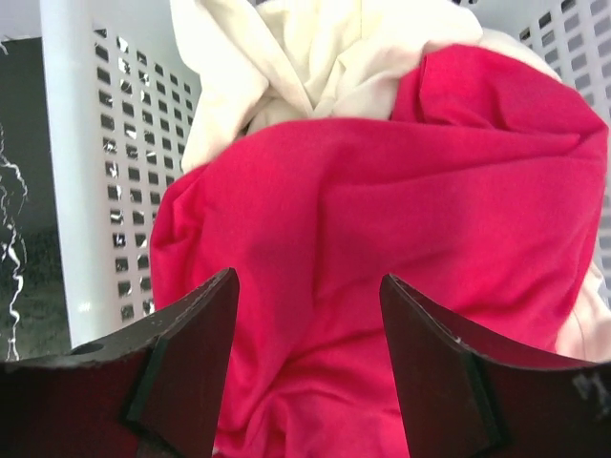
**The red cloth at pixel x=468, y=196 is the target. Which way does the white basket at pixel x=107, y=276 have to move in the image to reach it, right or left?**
right

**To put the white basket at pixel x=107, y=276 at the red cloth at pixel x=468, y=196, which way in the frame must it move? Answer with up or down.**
up

